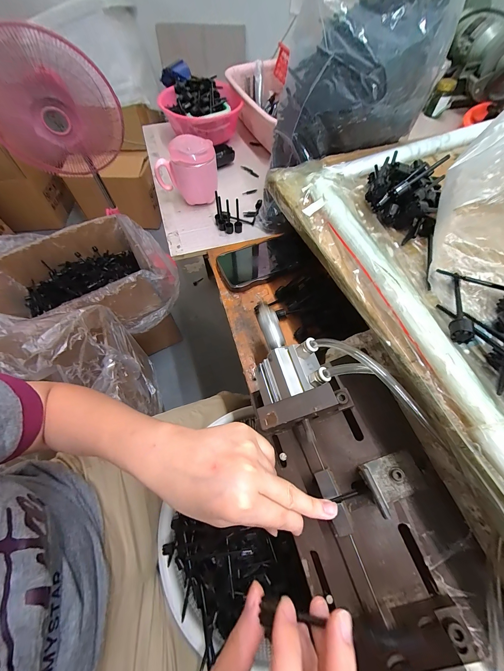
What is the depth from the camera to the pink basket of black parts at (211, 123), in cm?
59.8
